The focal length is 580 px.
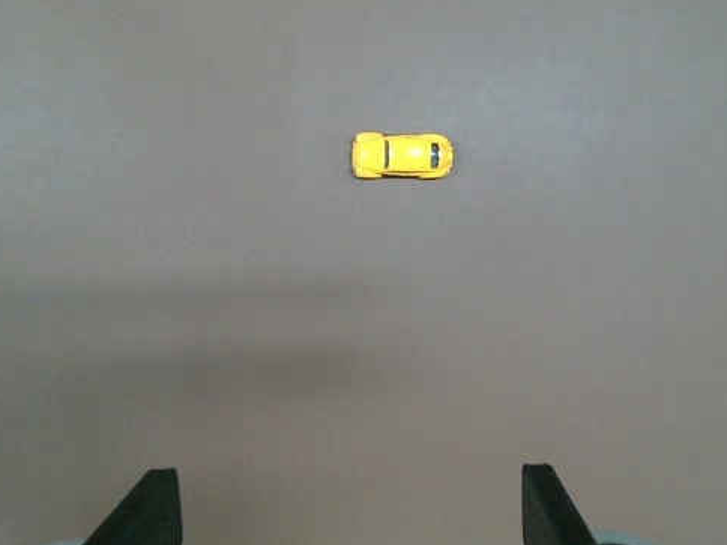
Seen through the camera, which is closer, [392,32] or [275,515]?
[392,32]

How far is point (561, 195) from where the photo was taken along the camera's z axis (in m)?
0.614

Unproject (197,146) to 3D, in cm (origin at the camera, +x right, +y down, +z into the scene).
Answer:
(-17.8, -13.6, 63.2)

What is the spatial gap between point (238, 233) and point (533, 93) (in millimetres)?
351

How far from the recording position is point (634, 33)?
58.4 centimetres

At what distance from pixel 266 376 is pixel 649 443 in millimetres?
442

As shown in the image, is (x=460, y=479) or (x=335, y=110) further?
(x=460, y=479)

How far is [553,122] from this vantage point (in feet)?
1.979

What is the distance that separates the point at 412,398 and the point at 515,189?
25.8cm

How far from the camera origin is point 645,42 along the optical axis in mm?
584

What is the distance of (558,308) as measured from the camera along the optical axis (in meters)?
0.631

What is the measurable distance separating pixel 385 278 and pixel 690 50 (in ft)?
1.313

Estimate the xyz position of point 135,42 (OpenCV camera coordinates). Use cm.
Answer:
(-24.1, -24.4, 62.1)

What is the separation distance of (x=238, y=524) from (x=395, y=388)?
0.828 feet

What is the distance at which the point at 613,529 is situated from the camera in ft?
2.182

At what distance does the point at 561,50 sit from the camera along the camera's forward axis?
1.941 feet

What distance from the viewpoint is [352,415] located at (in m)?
0.664

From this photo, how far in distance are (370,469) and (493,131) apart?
404 millimetres

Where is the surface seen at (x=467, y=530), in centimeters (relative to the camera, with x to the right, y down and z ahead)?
(12.2, 30.2, 67.6)

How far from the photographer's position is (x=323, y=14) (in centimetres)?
60.4
